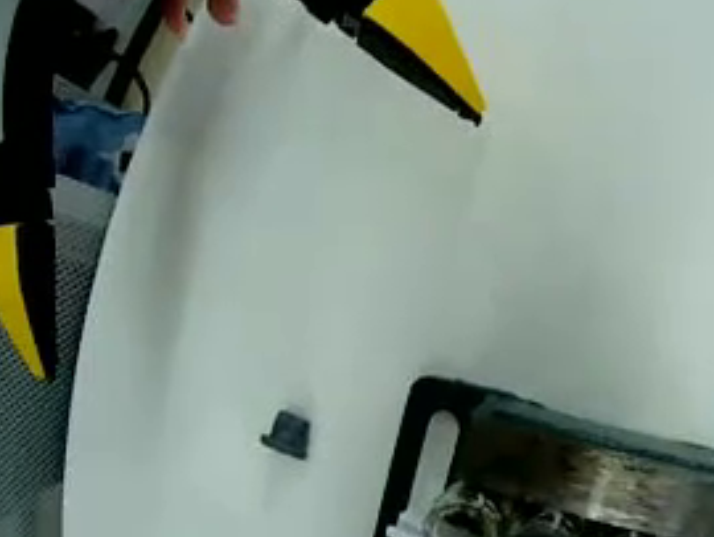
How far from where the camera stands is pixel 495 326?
7.57 inches

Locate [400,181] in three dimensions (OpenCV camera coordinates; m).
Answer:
(0.016, -0.034, 0.217)

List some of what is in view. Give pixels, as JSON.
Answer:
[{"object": "dark vise", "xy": [450, 432]}]

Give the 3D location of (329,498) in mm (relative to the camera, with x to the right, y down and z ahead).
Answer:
(-15, 88, 206)

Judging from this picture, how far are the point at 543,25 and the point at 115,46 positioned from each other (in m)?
1.401

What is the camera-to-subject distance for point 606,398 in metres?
0.173

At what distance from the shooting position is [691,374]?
162 millimetres

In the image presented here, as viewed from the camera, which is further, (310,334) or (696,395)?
(310,334)

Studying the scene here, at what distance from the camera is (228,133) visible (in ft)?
0.841

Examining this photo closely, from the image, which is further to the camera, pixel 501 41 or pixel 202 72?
pixel 202 72

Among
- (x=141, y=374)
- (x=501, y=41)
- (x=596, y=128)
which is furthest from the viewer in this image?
(x=141, y=374)

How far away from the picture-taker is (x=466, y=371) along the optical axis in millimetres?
194

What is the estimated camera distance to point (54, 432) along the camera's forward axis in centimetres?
30.4

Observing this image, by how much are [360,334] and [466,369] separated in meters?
0.043

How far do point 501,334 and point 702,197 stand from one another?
0.292 feet

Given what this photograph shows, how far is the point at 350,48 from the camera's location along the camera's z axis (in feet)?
0.785

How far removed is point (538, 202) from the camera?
0.194 metres

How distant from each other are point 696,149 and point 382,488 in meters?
0.173
